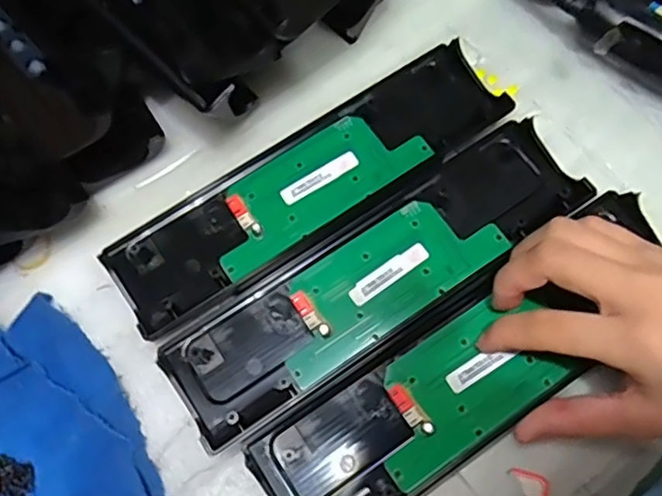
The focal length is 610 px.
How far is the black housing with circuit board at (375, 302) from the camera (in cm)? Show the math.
Edge pixels: (182, 399), (560, 170)
Physical size ~ 24.1 cm
Apparent size = sqrt((560 - 182)**2 + (399 - 170)**2) = 442 px
Depth = focal length * physical size / apparent size = 610 * 24.1 / 442 = 33.3 cm
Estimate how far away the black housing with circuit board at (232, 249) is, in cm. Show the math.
Edge pixels: (127, 299), (481, 81)
Physical size ~ 24.4 cm
Apparent size = sqrt((481 - 127)**2 + (299 - 81)**2) = 416 px
Depth = focal length * physical size / apparent size = 610 * 24.4 / 416 = 35.8 cm
